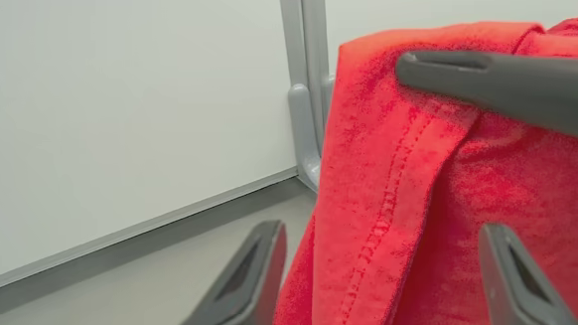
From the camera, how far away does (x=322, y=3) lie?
0.90 m

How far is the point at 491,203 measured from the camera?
150 mm

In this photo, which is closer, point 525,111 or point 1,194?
point 525,111

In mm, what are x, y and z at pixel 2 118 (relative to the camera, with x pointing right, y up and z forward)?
(-386, 55, 739)

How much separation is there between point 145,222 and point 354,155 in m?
0.79

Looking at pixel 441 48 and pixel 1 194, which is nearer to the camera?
pixel 441 48

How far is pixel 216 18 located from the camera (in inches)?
32.61

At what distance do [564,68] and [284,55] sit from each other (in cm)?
79.7

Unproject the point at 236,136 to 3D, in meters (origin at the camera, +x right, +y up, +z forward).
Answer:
(-0.090, 0.043, 0.921)

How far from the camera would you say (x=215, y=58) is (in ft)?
2.79

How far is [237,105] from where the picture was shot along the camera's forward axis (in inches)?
35.42

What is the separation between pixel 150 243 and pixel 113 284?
0.11 metres

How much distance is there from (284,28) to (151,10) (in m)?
0.22

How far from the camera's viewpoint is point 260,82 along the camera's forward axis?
0.90 m

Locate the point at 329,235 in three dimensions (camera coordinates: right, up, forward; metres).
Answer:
(0.014, -0.024, 0.163)

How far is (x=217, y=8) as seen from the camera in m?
0.82

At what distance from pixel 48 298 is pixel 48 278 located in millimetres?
52

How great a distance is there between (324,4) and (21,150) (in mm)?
531

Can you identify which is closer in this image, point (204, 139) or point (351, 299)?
point (351, 299)

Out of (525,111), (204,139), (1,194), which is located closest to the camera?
(525,111)

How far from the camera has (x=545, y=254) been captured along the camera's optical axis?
146mm

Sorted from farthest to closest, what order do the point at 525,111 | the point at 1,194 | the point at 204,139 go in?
the point at 204,139, the point at 1,194, the point at 525,111

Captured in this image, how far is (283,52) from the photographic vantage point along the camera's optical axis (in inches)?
35.54
